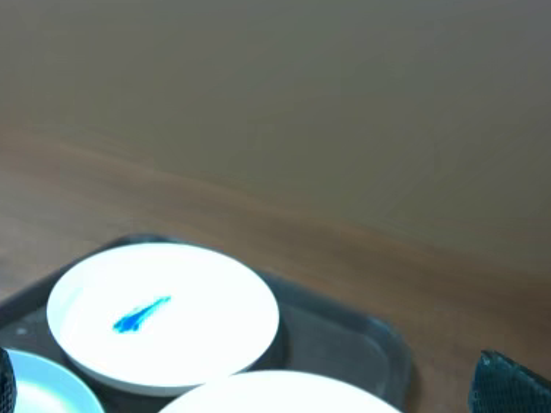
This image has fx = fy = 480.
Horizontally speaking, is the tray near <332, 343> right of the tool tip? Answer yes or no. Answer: Yes.
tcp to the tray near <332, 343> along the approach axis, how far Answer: Only counting the approach direction, the tray near <332, 343> is forward of the fingertip plane by 244 millimeters.
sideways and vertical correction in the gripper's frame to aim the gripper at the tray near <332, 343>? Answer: To line the gripper up with the tray near <332, 343> in its own frame, it should move 74 millimeters to the right and 208 millimeters down.
